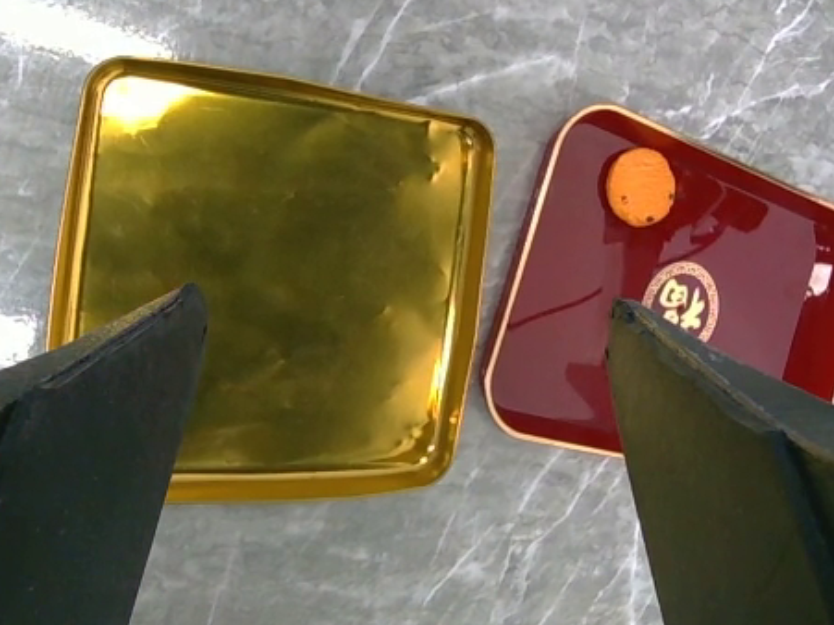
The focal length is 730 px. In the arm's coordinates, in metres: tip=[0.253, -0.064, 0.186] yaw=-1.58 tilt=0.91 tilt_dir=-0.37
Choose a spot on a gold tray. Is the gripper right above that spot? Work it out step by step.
Gold tray: at (269, 237)
Going straight down, the gripper lands at: (248, 246)
Error right in the image ≈ 0.009 m
Error up in the image ≈ 0.004 m
Image right, in the arm's axes = (cos(yaw), sin(yaw)) = (cos(-1.58), sin(-1.58)) = (-0.009, -1.000)
Image up, in the arm's axes = (-sin(yaw), cos(yaw)) = (1.000, -0.009)
Move = error right × image right + error up × image up = 0.009 × (-0.009, -1.000) + 0.004 × (1.000, -0.009) = (0.004, -0.009) m
Goal = tip + move = (0.253, -0.064) + (0.004, -0.009) = (0.257, -0.073) m
Length of the move = √(0.004² + (-0.009)²) = 0.010 m
Lined up (within 0.02 m)? 0.010 < 0.02, so yes
